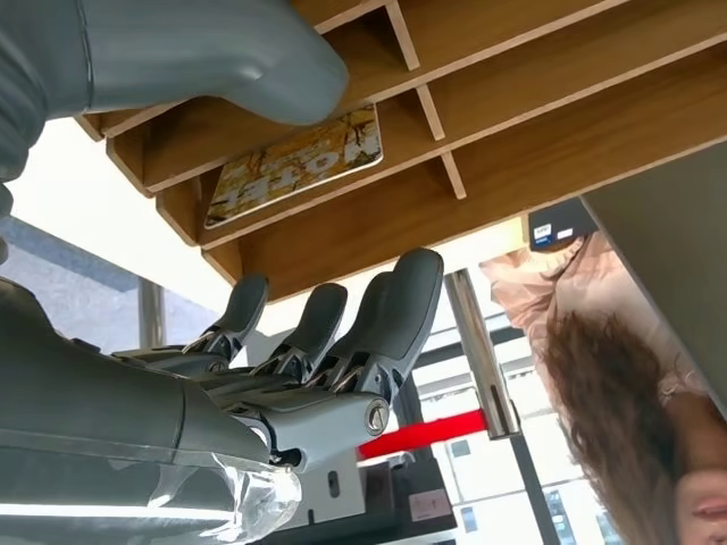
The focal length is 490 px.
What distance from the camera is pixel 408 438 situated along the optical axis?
1016mm

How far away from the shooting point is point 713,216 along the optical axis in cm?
20.0

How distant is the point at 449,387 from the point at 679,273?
3.044m

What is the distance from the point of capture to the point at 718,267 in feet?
0.613

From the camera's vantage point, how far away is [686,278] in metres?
0.189

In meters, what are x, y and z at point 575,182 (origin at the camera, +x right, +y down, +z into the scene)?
(0.074, -0.032, 0.176)

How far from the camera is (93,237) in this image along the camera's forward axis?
1.166 feet

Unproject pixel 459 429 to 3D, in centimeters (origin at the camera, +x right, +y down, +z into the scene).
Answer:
(19.3, 31.9, 99.6)

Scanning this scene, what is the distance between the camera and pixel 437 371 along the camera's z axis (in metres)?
3.142

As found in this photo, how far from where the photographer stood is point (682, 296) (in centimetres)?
18.5

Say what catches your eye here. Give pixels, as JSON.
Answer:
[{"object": "yellow patterned card", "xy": [292, 169]}, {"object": "box", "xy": [536, 126]}]

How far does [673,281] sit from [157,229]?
32.6 centimetres

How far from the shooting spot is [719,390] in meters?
0.160
